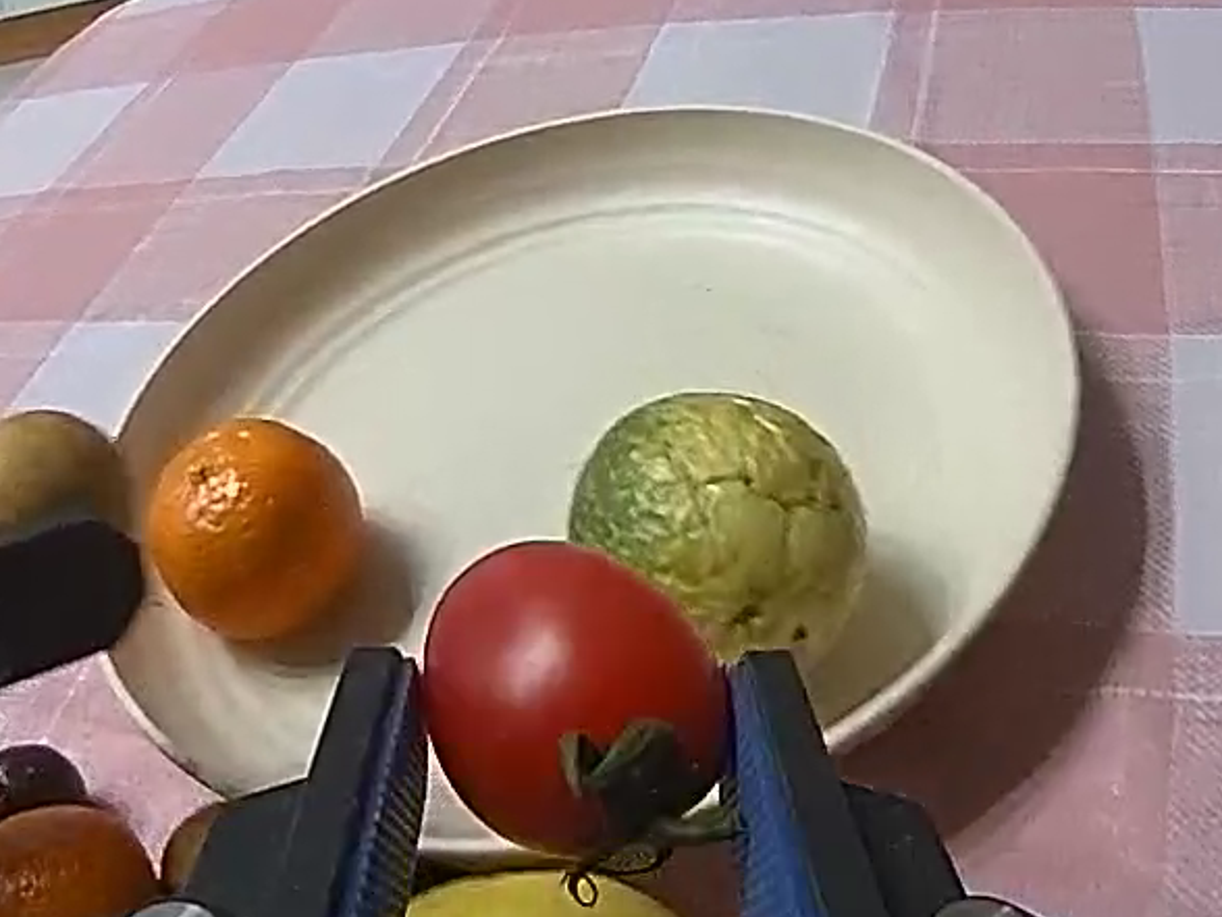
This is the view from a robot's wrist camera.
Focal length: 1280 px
Q1. To get to the cream plate at (466, 321), which way along the depth axis does the tomato at (547, 639) move, closer to the camera or farther from it?
A1. farther

Q2. is a 2 inches opening between the fingers too small for the tomato at (547, 639)? Reply YES or NO.
A2. NO

Q3. Looking at the picture, is the tomato at (547, 639) down or up from the cream plate at (466, 321)? Just say which.
A3. down

